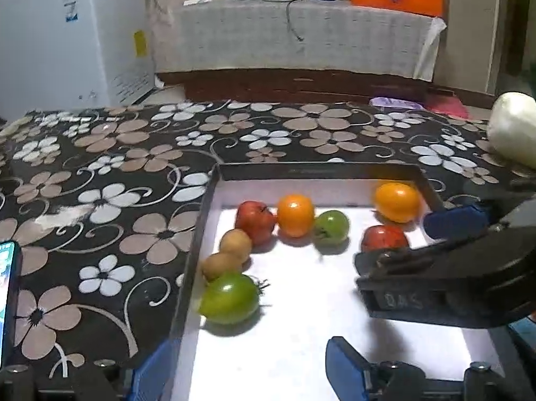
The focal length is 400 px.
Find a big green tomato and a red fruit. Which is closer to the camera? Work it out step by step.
Big green tomato: at (229, 297), depth ≈ 23.1 cm
Red fruit: at (254, 220), depth ≈ 28.5 cm
Comparison: 23.1 < 28.5
Closer: big green tomato
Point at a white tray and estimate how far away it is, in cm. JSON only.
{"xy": [293, 376], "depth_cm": 21.3}
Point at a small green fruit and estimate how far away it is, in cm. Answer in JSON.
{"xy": [331, 226], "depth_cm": 28.3}
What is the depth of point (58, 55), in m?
1.560
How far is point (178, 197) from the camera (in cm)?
36.9
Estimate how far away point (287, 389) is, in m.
0.208
